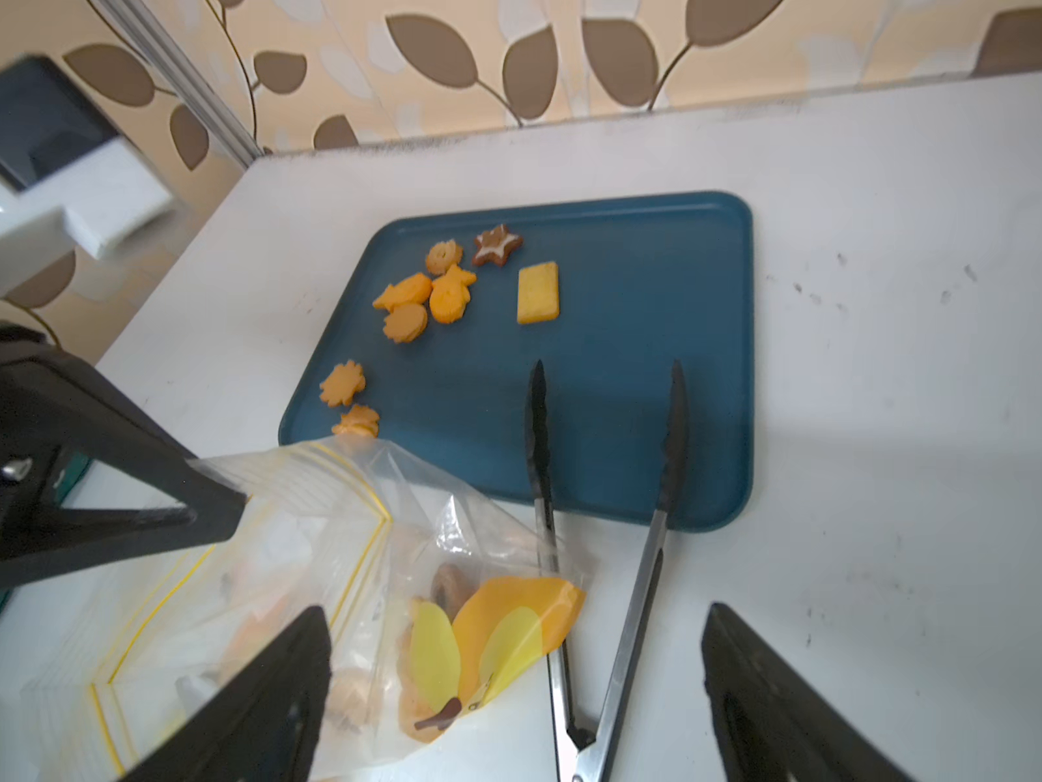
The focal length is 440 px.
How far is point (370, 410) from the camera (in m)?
0.38
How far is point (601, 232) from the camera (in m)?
0.41
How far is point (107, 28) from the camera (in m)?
0.57
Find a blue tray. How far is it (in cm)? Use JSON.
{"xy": [652, 324], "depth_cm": 33.9}
